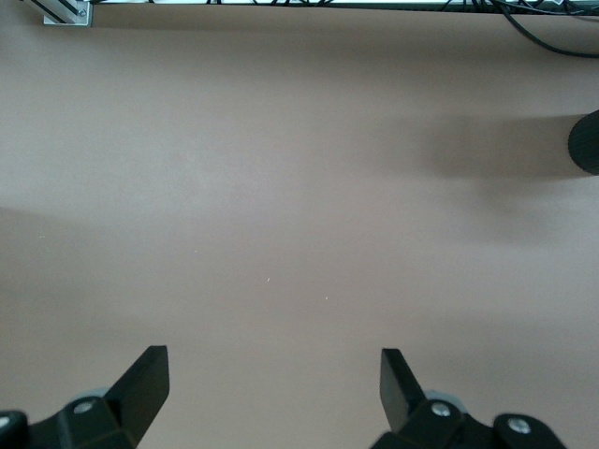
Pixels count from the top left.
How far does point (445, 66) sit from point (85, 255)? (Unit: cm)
67.1 cm.
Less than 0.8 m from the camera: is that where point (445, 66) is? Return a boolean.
True
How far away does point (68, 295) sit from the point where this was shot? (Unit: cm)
62.1 cm.
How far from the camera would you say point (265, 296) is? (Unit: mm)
592 mm.
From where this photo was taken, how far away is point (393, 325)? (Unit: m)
0.575 m.
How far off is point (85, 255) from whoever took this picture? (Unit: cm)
61.8 cm.
